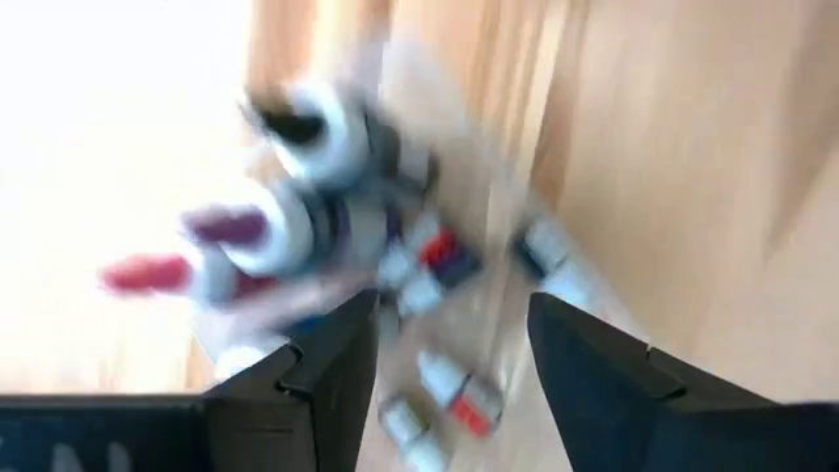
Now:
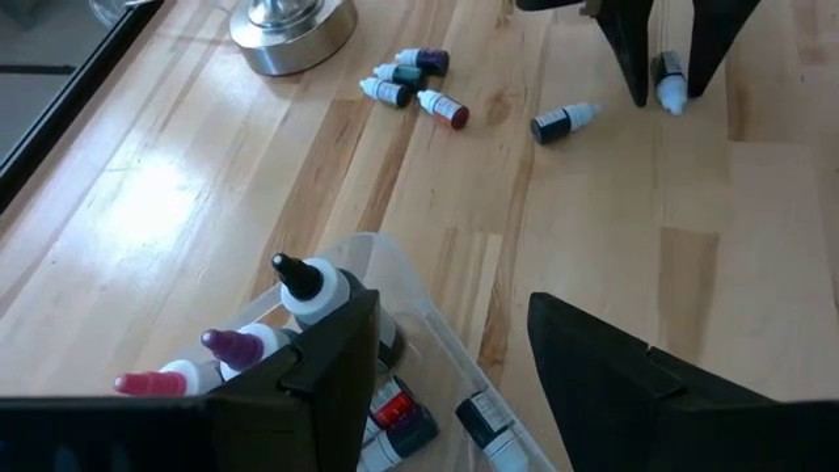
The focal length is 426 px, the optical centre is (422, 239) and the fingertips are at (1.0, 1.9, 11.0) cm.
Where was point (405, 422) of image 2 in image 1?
[449, 258]
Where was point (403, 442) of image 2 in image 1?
[448, 273]
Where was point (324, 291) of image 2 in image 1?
[330, 143]
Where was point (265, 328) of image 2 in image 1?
[269, 198]
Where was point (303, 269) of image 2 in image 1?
[294, 122]
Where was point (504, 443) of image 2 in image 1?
[563, 278]
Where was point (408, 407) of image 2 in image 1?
[450, 243]
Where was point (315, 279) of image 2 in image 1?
[315, 129]
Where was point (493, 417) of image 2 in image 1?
[552, 249]
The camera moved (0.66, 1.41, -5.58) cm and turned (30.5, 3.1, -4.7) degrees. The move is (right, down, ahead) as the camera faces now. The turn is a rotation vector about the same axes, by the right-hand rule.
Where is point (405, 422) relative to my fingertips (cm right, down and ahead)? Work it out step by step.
In image 1: (449, 258)
Lens distortion: small
Corrected for the turn = (449, 258) rotated by (-30.5, -3.1, 4.7) degrees = (416, 517)
Parallax in y = 517 − 422 = 95 px
Pixels from centre = 517 − 239 = 278 px
Depth = (focal length × move down − pixels from centre × move ahead) / parallax = (426 × 1.41 − 278 × (-5.58)) / 95 = (600.66 − (-1551.24)) / 95 = 2151.9 / 95 = 22.7 cm
Right of the camera = (x − centre x) × depth / focal length = (405 − 422) × 22.7 / 426 = -0.9 cm
Down from the camera = (y − centre y) × depth / focal length = (422 − 239) × 22.7 / 426 = 9.8 cm
From the fingertips = (right, down, depth) − fingertips = (-0.9, 9.8, 22.7) − (1.0, 1.9, 11.0) = (-1.9, 7.9, 11.7) cm
Is that point where the fingertips would close? no
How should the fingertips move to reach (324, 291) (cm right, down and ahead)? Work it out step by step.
In image 1: (330, 143)
Lens distortion: small
Corrected for the turn = (330, 143) rotated by (-30.5, -3.1, 4.7) degrees = (302, 367)
Parallax in y = 367 − 291 = 76 px
Pixels from centre = 367 − 239 = 128 px
Depth = (focal length × move down − pixels from centre × move ahead) / parallax = (426 × 1.41 − 128 × (-5.58)) / 76 = (600.66 − (-714.24)) / 76 = 1314.9 / 76 = 17.3 cm
Right of the camera = (x − centre x) × depth / focal length = (324 − 422) × 17.3 / 426 = -4.0 cm
Down from the camera = (y − centre y) × depth / focal length = (291 − 239) × 17.3 / 426 = 2.1 cm
From the fingertips = (right, down, depth) − fingertips = (-4.0, 2.1, 17.3) − (1.0, 1.9, 11.0) = (-5.0, 0.2, 6.3) cm
Is that point where the fingertips would close? no
